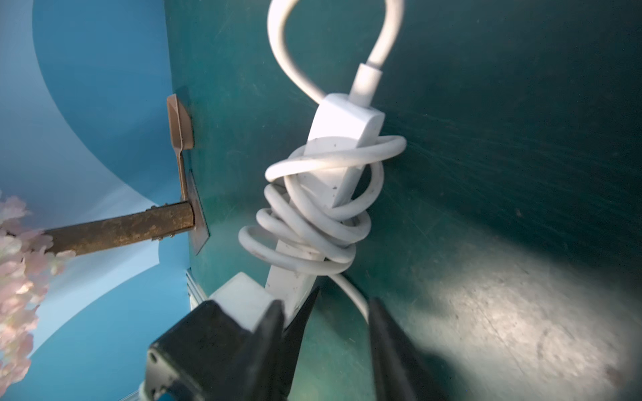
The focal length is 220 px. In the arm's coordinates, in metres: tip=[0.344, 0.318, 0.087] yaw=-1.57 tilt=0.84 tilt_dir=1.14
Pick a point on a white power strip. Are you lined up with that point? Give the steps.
White power strip: at (341, 146)
Spot straight below the gripper: (404, 260)
Gap right in the image ≈ -0.008 m
Gap up in the image ≈ 0.067 m
Image right, in the arm's axes = (cos(yaw), sin(yaw)) = (cos(-1.57), sin(-1.57)) = (0.001, -1.000)
Image up, in the arm's axes = (-sin(yaw), cos(yaw)) = (1.000, 0.001)
Move = gap right × image right + gap up × image up = -0.008 × (0.001, -1.000) + 0.067 × (1.000, 0.001) = (0.067, 0.008) m
New position = tip + move = (0.344, 0.318) + (0.067, 0.008) = (0.411, 0.326) m
Length of the move = √(0.067² + 0.008²) = 0.067 m
Lined up (within 0.02 m)? 0.067 ≥ 0.02, so no
